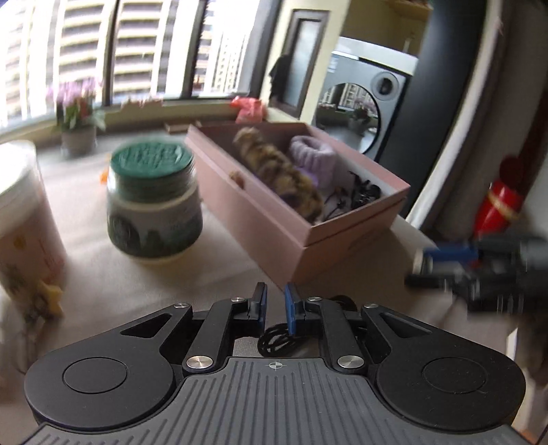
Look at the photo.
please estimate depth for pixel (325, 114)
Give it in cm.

163.9 cm

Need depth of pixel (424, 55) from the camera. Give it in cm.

96.8 cm

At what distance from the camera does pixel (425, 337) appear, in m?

0.065 m

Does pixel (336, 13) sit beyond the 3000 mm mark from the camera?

No

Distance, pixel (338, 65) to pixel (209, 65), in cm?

110.7 cm

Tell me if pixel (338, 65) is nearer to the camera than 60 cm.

No

